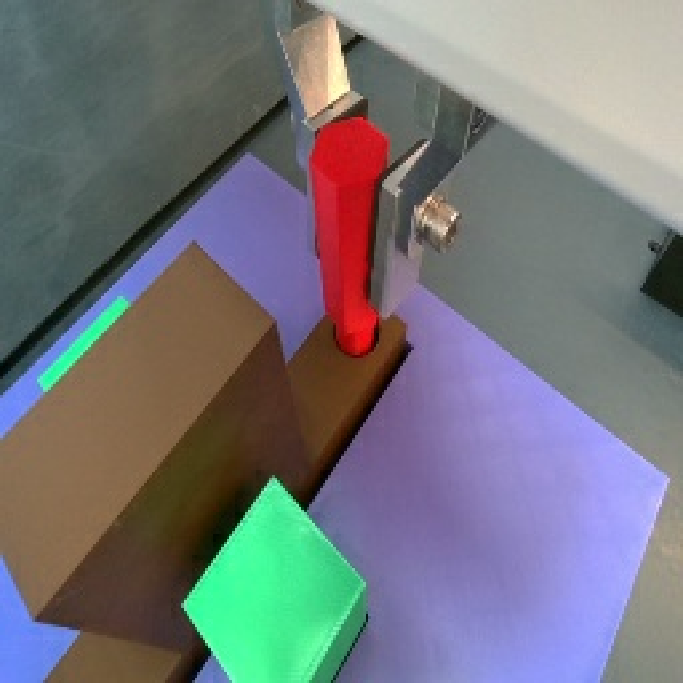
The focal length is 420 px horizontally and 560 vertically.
<question>Estimate the distance between the camera and the surface at x=94, y=577. (in inches)</question>
<answer>~3.0 in</answer>
<question>farther from camera: the surface at x=116, y=190 than the surface at x=356, y=505?</question>
<answer>yes</answer>
<question>Need depth of the surface at x=204, y=508 from the camera. (in inches)</question>
<answer>~3.9 in</answer>
<question>How much further from the camera does the surface at x=500, y=206 appear to be than the surface at x=433, y=188, in inches?</question>
<answer>~6.9 in</answer>
<question>How far off is the surface at x=57, y=332 from whoever took this picture, in inches?</question>
<answer>~10.5 in</answer>
<question>If I drew a straight line from the surface at x=500, y=206 to the surface at x=57, y=332, how long would it be, in inches?</question>
<answer>~11.8 in</answer>
